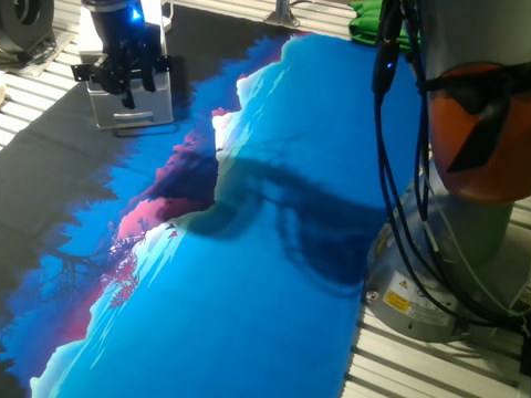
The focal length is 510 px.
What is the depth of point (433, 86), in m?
0.508
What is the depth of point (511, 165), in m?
0.476
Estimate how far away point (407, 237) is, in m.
0.691
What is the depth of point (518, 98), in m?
0.455
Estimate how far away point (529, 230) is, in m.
0.656
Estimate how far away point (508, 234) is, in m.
0.639
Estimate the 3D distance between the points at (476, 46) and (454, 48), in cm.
2.0
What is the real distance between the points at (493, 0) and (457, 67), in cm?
6.3
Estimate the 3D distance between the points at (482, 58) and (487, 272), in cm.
31.5
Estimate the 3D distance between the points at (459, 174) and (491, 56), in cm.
11.5
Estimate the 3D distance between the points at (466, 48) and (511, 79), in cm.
4.8
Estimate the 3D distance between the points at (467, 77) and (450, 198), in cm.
13.0
